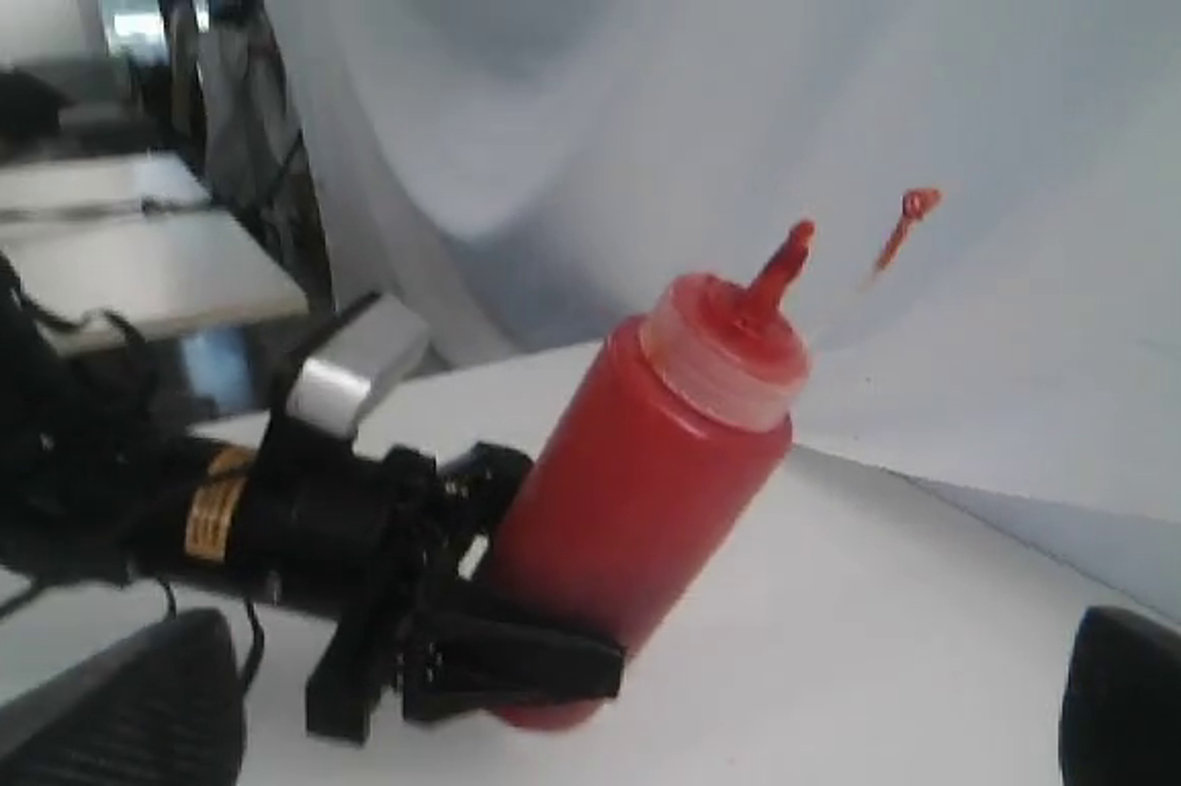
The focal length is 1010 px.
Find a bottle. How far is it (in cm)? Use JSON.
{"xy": [637, 514], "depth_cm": 31.0}
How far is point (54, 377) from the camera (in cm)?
33.3
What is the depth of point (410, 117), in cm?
117.3
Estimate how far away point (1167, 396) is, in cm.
54.7
